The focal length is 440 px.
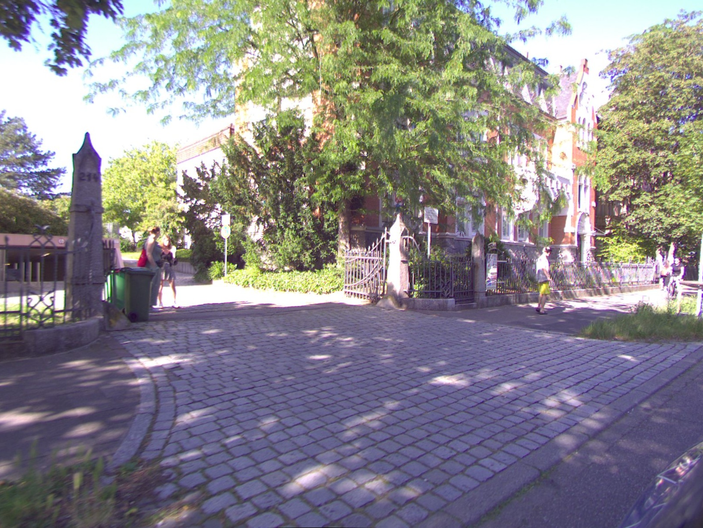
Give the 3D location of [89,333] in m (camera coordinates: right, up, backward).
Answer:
(-3.59, -0.92, -5.75)

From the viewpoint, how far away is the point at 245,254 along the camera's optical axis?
17.5 m

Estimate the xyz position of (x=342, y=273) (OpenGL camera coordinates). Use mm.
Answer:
(-286, -295, -13807)

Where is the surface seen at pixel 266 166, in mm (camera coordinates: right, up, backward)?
(-3181, 3495, -16126)

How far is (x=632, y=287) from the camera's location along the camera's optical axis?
72.9 ft

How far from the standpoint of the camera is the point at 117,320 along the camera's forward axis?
665cm

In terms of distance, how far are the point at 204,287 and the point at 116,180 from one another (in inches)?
1519

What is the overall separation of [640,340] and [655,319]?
1446 millimetres

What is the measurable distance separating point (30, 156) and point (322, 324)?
4232cm

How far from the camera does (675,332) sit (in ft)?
31.3

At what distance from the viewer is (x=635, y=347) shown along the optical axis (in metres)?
7.86

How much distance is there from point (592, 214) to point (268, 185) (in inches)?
1023

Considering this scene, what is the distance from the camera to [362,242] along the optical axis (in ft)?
55.2

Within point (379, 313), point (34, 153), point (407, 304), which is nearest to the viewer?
point (379, 313)

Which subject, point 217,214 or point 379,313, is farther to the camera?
point 217,214

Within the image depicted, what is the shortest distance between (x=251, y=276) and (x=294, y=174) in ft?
14.2

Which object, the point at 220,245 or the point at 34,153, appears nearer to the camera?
the point at 220,245

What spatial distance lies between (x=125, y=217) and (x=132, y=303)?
2114 inches

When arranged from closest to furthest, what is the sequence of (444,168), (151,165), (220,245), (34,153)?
(444,168) < (220,245) < (34,153) < (151,165)

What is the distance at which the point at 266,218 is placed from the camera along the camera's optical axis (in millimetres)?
16230

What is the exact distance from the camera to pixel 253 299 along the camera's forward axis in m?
11.1

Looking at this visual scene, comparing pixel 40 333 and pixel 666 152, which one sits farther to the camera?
pixel 666 152

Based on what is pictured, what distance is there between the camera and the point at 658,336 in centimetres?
917
